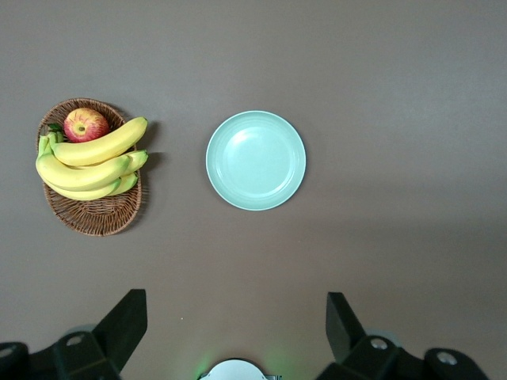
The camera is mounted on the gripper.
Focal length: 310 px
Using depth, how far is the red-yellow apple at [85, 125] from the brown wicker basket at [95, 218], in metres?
0.205
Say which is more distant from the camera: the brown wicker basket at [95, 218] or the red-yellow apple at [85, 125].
brown wicker basket
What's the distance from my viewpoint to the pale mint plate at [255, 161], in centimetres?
63.1
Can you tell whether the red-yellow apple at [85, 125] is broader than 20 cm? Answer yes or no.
No.
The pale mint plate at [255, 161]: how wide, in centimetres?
20.0
